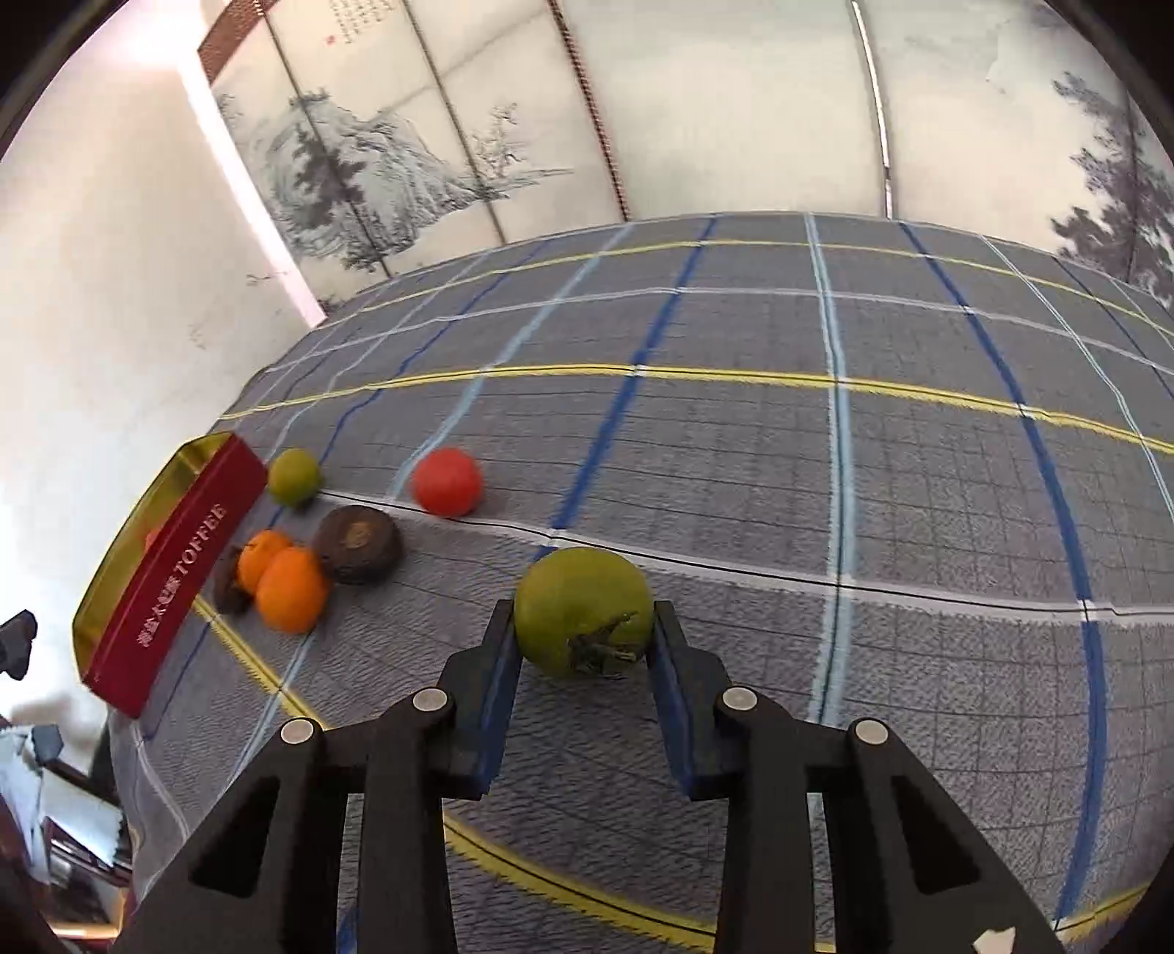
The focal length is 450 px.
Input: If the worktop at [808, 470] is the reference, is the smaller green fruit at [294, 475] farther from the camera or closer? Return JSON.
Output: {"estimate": "farther"}
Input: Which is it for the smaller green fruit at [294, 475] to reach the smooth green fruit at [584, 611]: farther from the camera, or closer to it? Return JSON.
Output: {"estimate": "closer"}
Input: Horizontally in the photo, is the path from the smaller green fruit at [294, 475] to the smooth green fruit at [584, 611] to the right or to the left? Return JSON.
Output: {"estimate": "right"}
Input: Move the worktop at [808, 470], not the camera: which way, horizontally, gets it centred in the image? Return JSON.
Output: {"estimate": "left"}
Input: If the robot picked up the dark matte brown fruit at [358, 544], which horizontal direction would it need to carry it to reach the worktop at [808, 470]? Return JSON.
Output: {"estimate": "right"}
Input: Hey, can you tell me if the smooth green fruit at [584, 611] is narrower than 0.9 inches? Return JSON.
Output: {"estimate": false}
